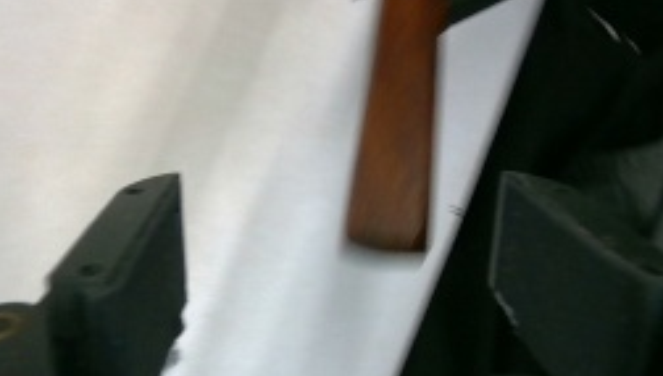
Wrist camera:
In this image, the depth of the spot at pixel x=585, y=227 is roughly 8.4 cm.
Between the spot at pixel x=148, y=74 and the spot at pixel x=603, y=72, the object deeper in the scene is the spot at pixel x=603, y=72.
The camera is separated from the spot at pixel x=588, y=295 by 8.1 cm.
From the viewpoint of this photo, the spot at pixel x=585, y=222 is 8.6 cm away.
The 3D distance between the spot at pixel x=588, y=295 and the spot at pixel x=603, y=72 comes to 22.9 cm.
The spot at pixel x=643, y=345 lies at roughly 7.2 cm from the camera.
